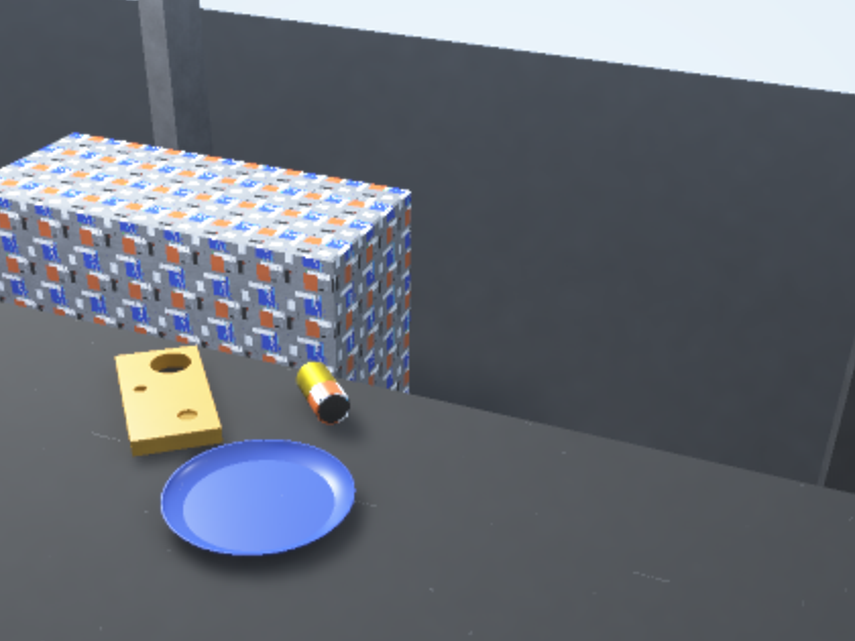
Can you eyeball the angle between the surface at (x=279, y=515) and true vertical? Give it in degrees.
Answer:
90
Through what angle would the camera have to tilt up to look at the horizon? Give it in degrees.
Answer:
28
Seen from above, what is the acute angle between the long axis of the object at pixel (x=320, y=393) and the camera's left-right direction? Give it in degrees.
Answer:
67
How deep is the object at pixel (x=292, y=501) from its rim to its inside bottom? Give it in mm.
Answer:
11
